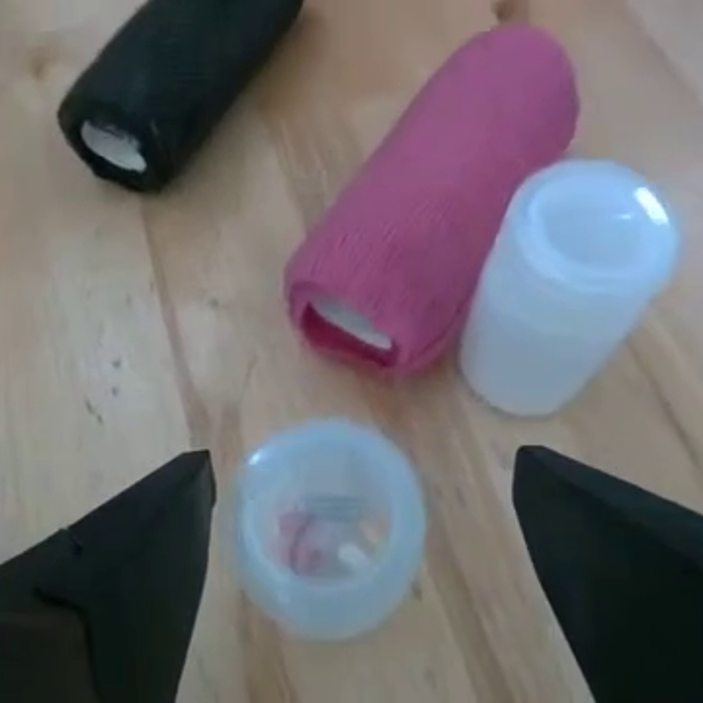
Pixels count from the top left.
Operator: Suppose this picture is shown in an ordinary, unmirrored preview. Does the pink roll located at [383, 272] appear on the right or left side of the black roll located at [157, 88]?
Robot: right
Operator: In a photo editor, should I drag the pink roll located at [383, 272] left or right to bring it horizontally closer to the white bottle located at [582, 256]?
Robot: right
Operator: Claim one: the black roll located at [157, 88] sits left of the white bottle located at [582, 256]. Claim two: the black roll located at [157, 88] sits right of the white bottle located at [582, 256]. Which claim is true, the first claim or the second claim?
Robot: the first claim
